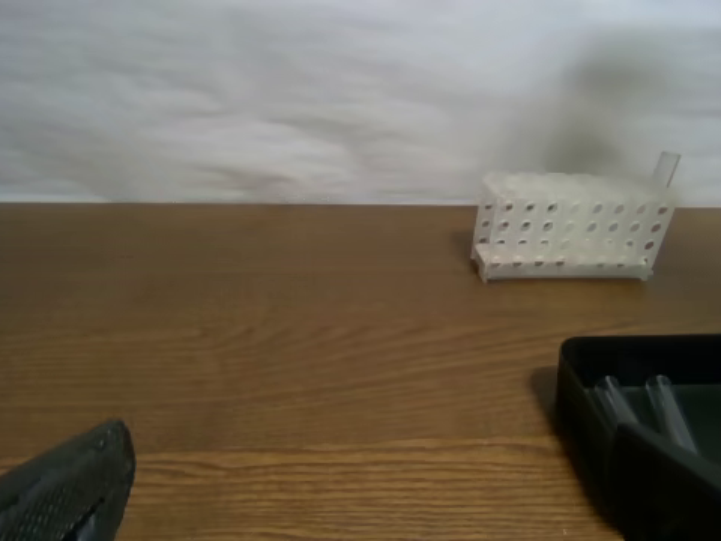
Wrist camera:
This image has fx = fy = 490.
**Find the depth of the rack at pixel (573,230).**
46.6 cm.

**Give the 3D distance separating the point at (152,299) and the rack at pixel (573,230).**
39.8 cm.

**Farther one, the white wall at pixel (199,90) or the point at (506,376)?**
The white wall at pixel (199,90).

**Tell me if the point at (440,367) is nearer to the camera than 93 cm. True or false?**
True.

